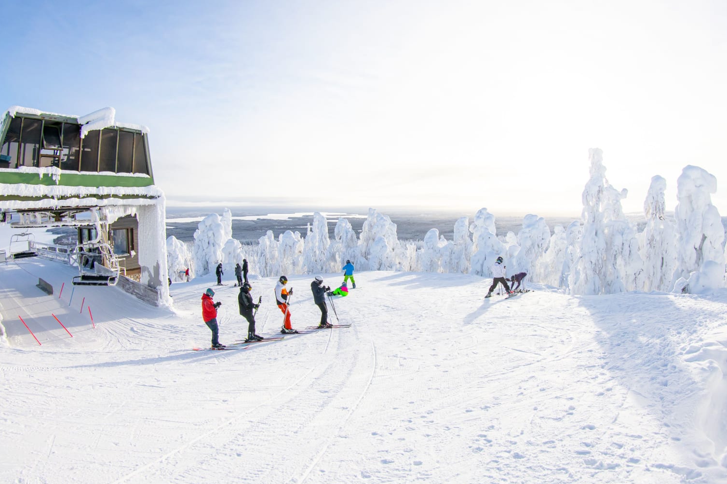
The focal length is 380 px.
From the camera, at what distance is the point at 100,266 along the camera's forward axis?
638 inches

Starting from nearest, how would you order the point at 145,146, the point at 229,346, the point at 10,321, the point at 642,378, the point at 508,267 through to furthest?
the point at 642,378, the point at 229,346, the point at 10,321, the point at 145,146, the point at 508,267

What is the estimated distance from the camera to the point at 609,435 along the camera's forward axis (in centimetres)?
424

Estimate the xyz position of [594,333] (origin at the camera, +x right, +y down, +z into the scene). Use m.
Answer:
(4.91, 1.95, 7.67)

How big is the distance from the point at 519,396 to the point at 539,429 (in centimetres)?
91

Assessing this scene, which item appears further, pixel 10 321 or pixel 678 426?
pixel 10 321

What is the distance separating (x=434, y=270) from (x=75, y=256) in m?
29.6

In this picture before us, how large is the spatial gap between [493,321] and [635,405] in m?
5.01

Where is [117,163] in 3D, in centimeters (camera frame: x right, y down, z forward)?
(-830, -270, 1356)

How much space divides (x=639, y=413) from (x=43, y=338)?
13.4m

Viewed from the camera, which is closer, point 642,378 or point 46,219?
point 642,378

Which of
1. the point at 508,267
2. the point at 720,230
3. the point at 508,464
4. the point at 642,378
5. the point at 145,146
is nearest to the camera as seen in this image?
the point at 508,464

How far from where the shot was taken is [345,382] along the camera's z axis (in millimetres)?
6699

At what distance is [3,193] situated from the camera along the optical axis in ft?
36.4

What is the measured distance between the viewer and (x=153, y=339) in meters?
10.7

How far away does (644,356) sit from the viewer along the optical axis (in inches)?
240

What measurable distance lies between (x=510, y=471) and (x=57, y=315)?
45.1 feet

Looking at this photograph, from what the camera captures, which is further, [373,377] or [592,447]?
[373,377]

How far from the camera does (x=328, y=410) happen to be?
18.5 ft

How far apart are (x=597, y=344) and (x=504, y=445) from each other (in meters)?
3.98

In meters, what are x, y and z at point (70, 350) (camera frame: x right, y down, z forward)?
(-6.99, 2.60, 9.81)

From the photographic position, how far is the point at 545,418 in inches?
189

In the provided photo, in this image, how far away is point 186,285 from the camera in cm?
2162
